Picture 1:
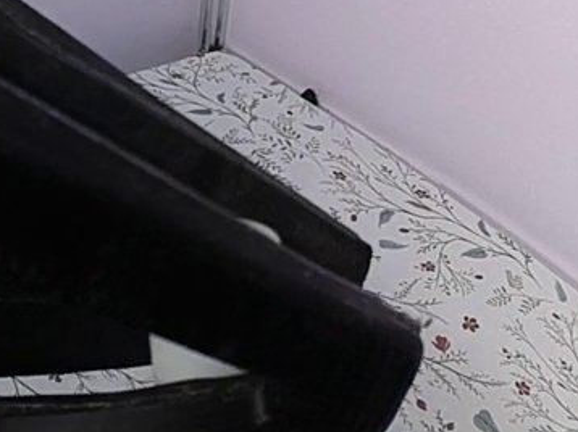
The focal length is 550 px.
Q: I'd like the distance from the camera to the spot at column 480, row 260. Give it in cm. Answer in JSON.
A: {"answer_cm": 52.2}
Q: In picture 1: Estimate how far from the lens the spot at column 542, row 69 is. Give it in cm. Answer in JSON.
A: {"answer_cm": 49.9}
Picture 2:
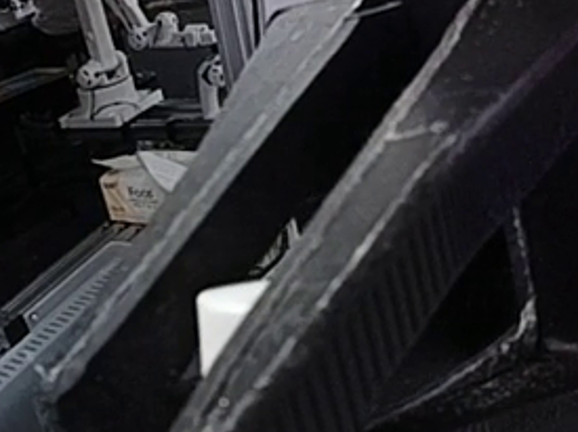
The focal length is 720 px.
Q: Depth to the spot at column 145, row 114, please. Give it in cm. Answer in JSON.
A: {"answer_cm": 130.4}
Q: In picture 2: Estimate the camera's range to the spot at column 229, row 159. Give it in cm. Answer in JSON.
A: {"answer_cm": 8.2}
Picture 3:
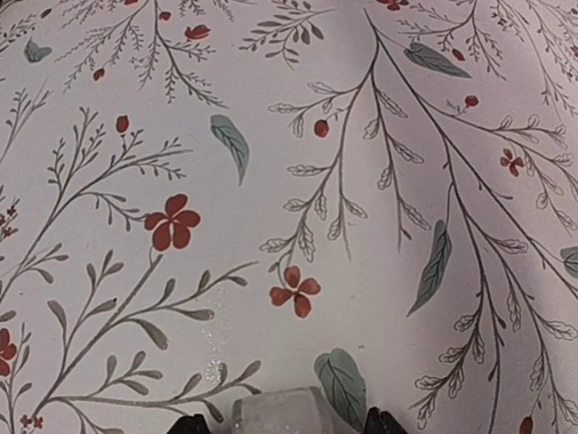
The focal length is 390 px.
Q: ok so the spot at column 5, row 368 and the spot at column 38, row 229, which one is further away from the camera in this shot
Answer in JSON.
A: {"answer": "spot at column 38, row 229"}
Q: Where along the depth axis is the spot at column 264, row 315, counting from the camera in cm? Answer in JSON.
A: {"answer_cm": 11.3}
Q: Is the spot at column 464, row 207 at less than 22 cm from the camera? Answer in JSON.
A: {"answer": true}
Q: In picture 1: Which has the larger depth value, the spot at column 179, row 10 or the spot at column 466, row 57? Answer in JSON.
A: {"answer": "spot at column 179, row 10"}
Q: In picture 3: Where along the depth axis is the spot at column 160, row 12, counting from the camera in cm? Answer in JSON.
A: {"answer_cm": 17.3}
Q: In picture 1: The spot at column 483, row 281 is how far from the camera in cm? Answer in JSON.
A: {"answer_cm": 50.1}
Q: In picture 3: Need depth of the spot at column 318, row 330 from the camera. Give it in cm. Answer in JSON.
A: {"answer_cm": 11.1}
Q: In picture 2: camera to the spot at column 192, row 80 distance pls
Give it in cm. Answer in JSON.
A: {"answer_cm": 126.8}
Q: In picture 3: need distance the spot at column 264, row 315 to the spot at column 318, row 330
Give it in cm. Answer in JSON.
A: {"answer_cm": 1.7}
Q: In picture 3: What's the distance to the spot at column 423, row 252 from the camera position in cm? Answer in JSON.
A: {"answer_cm": 12.3}
